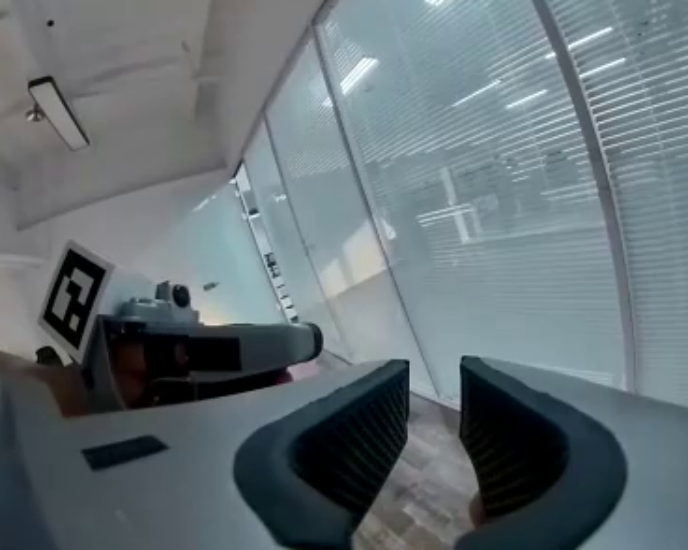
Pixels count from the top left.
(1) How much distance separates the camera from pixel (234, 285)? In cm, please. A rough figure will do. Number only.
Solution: 420
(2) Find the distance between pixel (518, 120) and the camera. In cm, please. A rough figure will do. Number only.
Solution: 67
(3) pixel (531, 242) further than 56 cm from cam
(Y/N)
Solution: Y
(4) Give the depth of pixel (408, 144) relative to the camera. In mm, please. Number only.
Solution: 1101
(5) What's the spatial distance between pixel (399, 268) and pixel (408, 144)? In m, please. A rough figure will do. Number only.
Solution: 0.67
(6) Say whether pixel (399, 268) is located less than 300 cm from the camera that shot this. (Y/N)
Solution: Y
